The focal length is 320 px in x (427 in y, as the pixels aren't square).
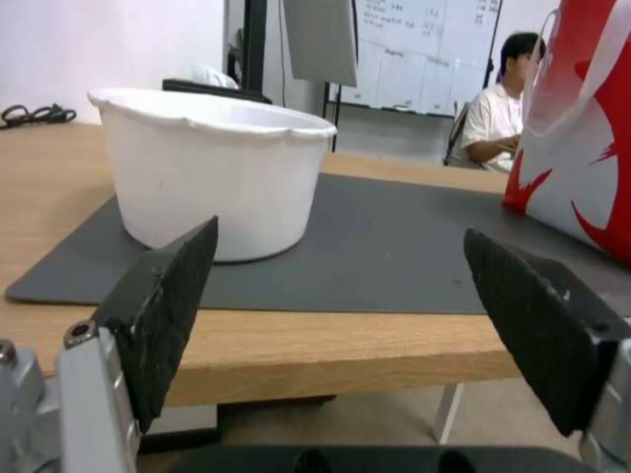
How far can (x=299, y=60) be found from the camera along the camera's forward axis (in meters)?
1.974

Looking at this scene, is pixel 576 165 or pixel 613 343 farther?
pixel 576 165

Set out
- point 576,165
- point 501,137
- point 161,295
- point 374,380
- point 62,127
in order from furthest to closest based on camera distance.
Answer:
point 501,137 → point 62,127 → point 576,165 → point 374,380 → point 161,295

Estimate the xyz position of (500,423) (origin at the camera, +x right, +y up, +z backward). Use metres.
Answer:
(0.773, -0.576, -1.314)

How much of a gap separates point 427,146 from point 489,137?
1363 millimetres

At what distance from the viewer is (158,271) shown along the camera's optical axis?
0.094 metres

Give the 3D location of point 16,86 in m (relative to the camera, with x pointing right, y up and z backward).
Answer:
(-0.633, 0.243, -0.671)

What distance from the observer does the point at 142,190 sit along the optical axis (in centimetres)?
25.8

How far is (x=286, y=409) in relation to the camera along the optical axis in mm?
1216

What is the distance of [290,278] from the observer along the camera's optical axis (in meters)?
0.297

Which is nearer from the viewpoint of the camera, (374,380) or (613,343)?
(613,343)

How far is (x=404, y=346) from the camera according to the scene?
0.252 metres

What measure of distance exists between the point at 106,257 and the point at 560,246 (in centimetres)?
57.9

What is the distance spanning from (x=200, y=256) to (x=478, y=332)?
0.810 feet

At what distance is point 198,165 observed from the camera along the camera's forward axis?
0.247 meters

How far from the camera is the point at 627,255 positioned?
425mm

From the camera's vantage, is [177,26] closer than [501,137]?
Yes

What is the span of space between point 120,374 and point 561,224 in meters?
0.621

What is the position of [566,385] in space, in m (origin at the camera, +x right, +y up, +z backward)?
(0.064, -0.028, -0.080)

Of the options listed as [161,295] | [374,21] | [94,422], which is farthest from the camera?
[374,21]

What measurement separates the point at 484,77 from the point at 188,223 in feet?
11.947

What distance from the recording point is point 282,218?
30.8 centimetres

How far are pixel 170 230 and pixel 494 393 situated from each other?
159.0 centimetres
